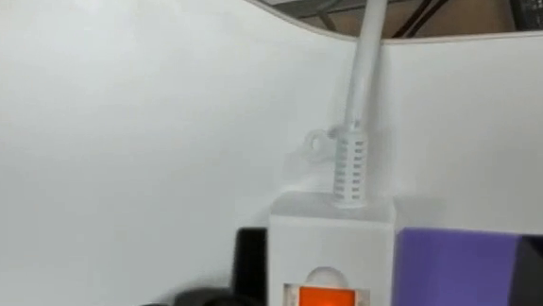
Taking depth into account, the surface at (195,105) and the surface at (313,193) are 6.3 centimeters apart.
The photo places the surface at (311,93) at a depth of 29.0 centimeters.
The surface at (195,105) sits 29.8 centimeters from the camera.
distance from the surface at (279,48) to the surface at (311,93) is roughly 2.3 centimeters
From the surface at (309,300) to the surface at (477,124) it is 9.9 centimeters.
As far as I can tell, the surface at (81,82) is 30.4 centimeters from the camera.
